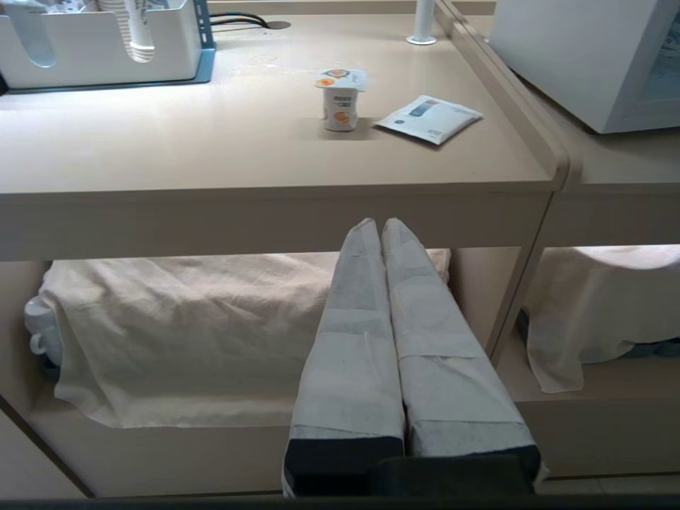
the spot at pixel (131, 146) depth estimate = 57 cm
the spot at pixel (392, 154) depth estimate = 56 cm
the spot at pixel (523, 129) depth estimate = 59 cm
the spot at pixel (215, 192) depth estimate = 50 cm
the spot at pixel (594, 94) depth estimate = 57 cm
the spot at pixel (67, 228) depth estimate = 52 cm
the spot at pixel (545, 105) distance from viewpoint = 66 cm
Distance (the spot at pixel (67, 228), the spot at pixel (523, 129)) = 56 cm
